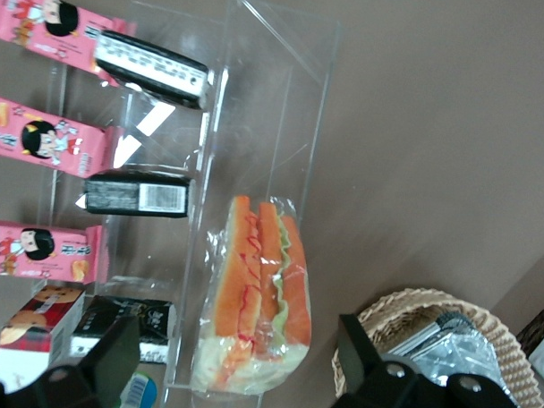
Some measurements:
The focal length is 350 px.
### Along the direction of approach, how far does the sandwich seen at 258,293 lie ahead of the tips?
Roughly 2.3 cm ahead of the tips.

